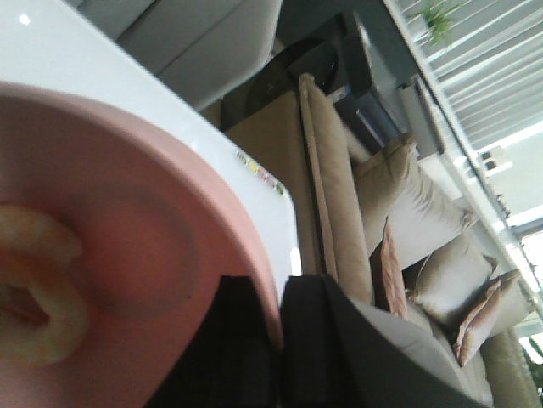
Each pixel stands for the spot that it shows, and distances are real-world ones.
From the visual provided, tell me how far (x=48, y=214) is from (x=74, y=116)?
55mm

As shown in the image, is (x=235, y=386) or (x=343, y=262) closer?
(x=235, y=386)

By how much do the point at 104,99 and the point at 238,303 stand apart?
482 millimetres

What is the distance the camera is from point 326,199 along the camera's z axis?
1162 mm

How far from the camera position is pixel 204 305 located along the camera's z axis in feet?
0.49

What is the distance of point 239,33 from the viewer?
0.97m

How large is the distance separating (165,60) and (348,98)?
0.88 metres

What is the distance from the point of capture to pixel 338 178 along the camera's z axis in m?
1.24

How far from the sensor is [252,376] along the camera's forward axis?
7.6 centimetres

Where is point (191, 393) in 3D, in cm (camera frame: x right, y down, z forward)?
(-1.3, 3.3, 7.1)

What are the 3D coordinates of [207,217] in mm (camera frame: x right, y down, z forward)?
(-20, 7, 134)

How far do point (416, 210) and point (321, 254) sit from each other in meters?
0.75

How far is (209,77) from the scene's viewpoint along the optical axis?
39.98 inches

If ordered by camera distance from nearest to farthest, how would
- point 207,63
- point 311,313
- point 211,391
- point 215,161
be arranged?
point 211,391, point 311,313, point 215,161, point 207,63

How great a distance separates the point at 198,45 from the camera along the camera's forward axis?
1.00 metres

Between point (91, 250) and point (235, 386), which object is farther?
point (91, 250)

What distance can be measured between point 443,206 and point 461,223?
0.19 metres

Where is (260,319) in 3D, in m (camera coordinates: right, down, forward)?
(-0.002, 0.027, 0.091)

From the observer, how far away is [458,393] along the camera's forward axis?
0.07 m

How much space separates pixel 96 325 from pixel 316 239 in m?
0.94

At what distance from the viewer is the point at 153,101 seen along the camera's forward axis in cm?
59.4

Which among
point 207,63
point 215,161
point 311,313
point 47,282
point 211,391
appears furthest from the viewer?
point 207,63

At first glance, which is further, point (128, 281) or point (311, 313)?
point (128, 281)
